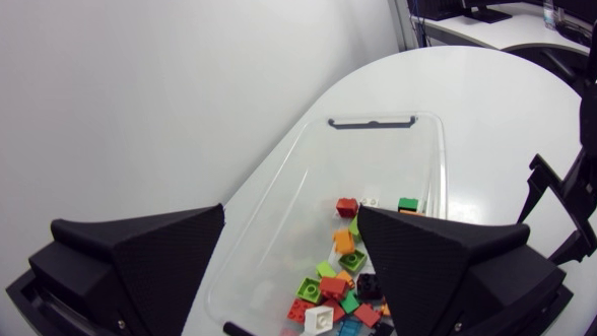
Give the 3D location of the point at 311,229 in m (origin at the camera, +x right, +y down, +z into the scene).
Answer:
(0.018, 0.087, 0.316)

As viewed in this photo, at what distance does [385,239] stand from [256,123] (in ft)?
1.752

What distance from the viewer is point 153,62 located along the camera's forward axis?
0.345 m

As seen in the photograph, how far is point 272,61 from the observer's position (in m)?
0.570

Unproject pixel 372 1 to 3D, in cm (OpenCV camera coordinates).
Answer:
(40.0, -86.4, 93.4)

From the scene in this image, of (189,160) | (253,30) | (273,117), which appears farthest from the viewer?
(273,117)

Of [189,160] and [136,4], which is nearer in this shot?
[136,4]

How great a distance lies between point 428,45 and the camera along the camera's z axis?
42.27 inches

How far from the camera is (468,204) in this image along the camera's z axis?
1.006ft

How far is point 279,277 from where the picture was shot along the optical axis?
25.9 centimetres

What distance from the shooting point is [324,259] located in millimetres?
343

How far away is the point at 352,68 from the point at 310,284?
846 millimetres

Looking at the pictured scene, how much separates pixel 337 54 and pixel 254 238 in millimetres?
767

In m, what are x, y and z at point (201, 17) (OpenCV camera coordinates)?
(-0.210, -0.323, 0.389)

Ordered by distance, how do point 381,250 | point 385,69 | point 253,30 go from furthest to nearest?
1. point 385,69
2. point 253,30
3. point 381,250

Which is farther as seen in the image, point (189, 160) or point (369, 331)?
point (189, 160)

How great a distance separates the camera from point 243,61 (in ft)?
1.648

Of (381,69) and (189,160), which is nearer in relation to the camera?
(189,160)

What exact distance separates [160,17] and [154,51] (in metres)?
0.074

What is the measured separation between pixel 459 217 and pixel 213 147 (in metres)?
0.511

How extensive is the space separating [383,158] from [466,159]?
211 millimetres

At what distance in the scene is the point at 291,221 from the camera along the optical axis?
0.928 feet

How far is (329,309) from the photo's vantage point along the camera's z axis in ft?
0.815
